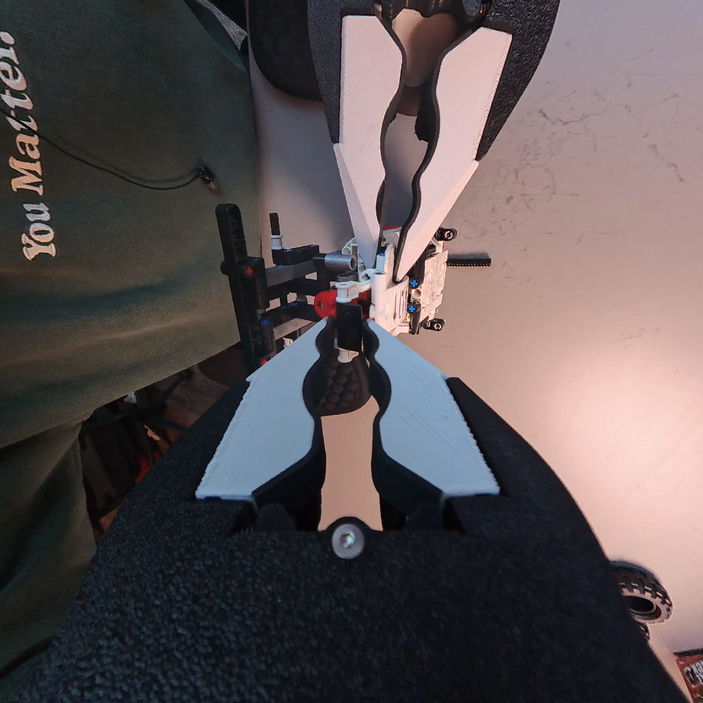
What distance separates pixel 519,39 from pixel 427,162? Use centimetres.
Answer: 4.9 cm
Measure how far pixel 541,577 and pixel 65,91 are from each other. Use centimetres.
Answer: 33.3 cm
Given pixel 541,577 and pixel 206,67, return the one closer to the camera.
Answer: Pixel 541,577
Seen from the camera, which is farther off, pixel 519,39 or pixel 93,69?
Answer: Pixel 93,69
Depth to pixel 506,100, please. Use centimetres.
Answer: 12.0 cm
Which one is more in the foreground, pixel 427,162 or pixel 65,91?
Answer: Pixel 427,162
